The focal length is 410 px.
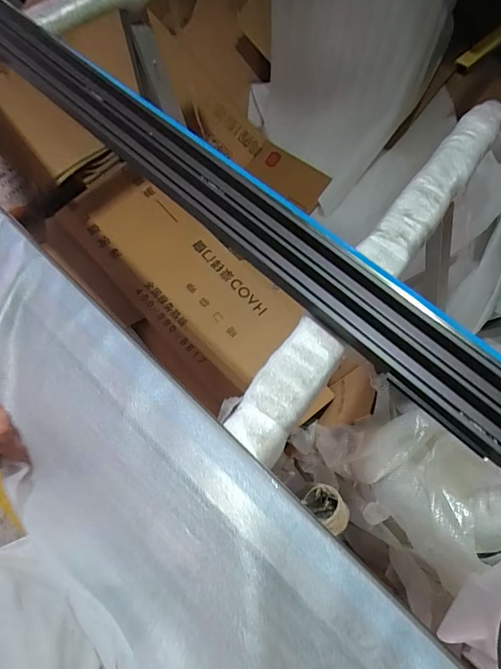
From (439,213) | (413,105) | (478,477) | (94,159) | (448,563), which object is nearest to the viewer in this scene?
(439,213)

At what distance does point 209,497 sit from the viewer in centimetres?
43.8

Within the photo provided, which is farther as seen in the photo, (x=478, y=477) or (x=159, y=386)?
(x=478, y=477)

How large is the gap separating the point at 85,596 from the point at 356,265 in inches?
23.45

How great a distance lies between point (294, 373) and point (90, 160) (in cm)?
151.2

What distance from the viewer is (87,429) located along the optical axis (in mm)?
517

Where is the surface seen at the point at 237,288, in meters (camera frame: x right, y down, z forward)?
(-0.043, -0.154, 1.667)

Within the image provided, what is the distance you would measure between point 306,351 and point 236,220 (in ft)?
0.913

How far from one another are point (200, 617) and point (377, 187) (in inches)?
61.24

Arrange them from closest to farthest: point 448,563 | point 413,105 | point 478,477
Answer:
point 448,563, point 478,477, point 413,105

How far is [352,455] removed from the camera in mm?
1163

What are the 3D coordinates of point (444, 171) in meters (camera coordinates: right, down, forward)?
(0.377, -0.298, 0.845)

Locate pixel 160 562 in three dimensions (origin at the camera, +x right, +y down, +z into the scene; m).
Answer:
(-0.099, 0.249, 0.417)

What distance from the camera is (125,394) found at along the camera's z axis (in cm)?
52.5

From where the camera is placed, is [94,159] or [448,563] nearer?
[448,563]

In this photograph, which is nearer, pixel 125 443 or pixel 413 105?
pixel 125 443

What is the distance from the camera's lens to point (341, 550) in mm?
409

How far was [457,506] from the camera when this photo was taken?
3.608 feet

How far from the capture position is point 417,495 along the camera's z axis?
1.122 meters

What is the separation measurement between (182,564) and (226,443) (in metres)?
0.142

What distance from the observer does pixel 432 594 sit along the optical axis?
106.3cm

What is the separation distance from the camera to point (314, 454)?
1340mm

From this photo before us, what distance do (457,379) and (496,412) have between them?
0.238ft
